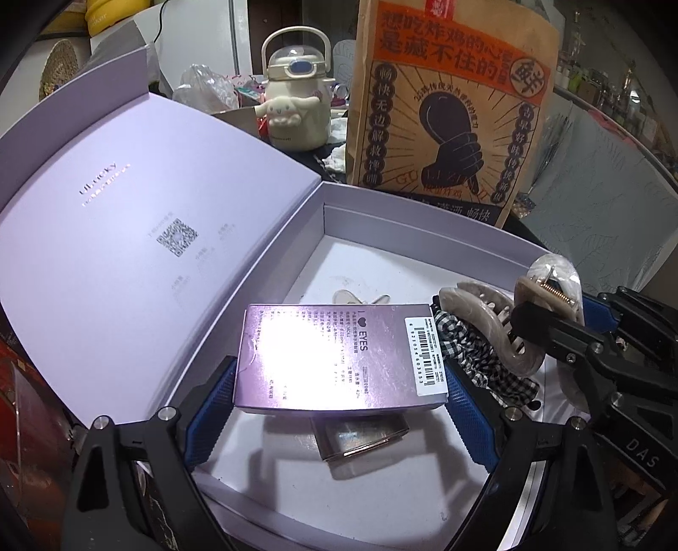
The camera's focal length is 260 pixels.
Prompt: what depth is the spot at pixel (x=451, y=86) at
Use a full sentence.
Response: Relative to the camera, the spot at pixel (x=451, y=86) sits at a depth of 12.4 centimetres.

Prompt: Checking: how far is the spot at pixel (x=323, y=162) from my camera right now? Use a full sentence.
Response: The distance between the lens and the spot at pixel (x=323, y=162) is 32.0 centimetres.

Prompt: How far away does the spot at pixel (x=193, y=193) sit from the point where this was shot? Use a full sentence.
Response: The spot at pixel (x=193, y=193) lies at roughly 13.6 centimetres from the camera.

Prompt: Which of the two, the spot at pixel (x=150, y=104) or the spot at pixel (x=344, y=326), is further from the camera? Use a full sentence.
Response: Of the two, the spot at pixel (x=150, y=104) and the spot at pixel (x=344, y=326), the farther is the spot at pixel (x=150, y=104).

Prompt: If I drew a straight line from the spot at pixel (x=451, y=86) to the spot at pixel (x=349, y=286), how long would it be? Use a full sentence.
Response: From the spot at pixel (x=451, y=86) to the spot at pixel (x=349, y=286) it is 16.8 centimetres.

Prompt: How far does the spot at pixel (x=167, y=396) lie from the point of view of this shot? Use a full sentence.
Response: Along the camera's viewing axis, the spot at pixel (x=167, y=396) is 9.2 centimetres out.

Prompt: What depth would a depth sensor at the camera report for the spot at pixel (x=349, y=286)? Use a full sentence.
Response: The estimated depth of the spot at pixel (x=349, y=286) from the camera is 19.7 centimetres.

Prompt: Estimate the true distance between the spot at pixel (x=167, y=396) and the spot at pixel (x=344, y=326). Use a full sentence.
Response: The direct distance between the spot at pixel (x=167, y=396) and the spot at pixel (x=344, y=326) works out to 8.9 centimetres.

